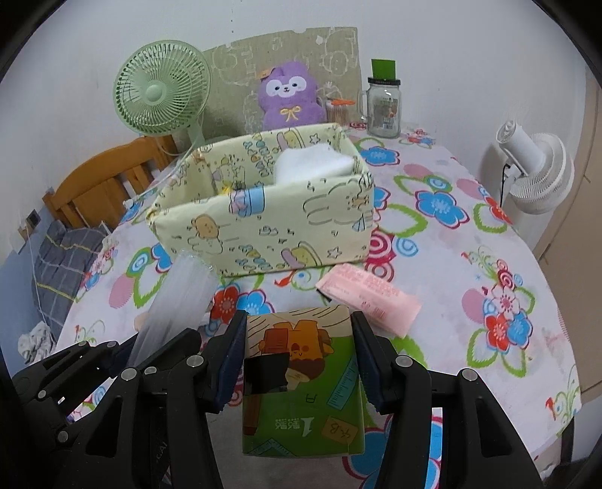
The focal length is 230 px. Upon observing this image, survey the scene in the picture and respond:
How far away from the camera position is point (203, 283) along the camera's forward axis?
15.0cm

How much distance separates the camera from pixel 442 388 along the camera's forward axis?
0.202ft

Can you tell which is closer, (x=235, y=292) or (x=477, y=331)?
(x=477, y=331)

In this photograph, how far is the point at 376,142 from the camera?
432 mm

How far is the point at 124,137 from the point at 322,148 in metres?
0.735

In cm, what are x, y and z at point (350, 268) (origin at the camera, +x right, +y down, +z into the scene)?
(5.0, 1.0, 21.9)

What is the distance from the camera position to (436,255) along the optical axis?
0.219 metres

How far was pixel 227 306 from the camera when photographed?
0.217m

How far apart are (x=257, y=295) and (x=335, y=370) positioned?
14.4 centimetres

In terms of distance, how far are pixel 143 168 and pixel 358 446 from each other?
85.5 centimetres

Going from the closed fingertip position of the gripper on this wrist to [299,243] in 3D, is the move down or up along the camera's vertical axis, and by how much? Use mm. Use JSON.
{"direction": "up", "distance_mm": 49}

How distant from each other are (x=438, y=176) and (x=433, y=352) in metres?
0.297

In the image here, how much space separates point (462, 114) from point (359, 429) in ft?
2.579

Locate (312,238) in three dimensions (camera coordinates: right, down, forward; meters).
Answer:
(0.011, -0.016, 0.195)

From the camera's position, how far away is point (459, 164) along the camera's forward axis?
1.142 feet

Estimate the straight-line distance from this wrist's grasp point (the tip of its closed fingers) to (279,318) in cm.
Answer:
2.6

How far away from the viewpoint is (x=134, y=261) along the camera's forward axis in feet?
0.943

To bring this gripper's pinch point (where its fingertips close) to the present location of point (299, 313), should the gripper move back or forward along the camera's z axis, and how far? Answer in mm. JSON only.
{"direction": "back", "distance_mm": 22}

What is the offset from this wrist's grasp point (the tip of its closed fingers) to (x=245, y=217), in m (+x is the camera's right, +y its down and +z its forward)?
(-0.043, -0.067, 0.044)

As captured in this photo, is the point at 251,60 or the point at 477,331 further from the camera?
the point at 251,60

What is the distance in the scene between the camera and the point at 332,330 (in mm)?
100

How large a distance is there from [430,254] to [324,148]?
15.9 cm

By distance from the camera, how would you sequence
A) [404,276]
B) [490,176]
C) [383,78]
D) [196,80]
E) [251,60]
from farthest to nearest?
[490,176]
[251,60]
[383,78]
[196,80]
[404,276]

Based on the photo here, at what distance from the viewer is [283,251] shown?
0.205m

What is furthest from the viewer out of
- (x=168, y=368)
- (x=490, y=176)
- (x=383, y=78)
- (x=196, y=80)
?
(x=490, y=176)

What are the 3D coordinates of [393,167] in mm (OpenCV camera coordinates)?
(160, -153, 349)

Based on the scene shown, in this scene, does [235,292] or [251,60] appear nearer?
[235,292]
